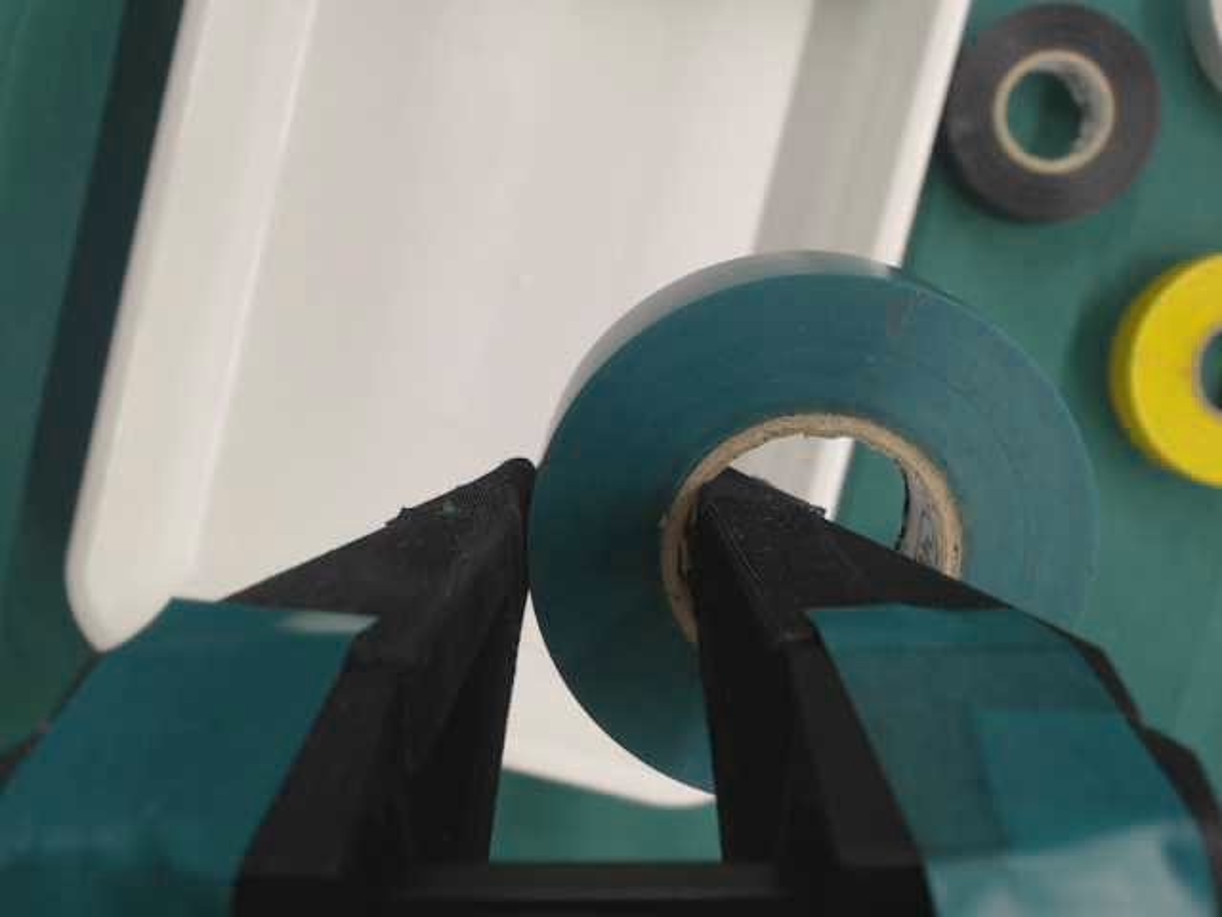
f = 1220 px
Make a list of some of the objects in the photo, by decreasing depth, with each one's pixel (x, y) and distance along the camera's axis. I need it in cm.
white plastic tray: [379, 245]; 40.8 cm
yellow tape roll: [1159, 344]; 39.1 cm
black tape roll: [1102, 63]; 38.6 cm

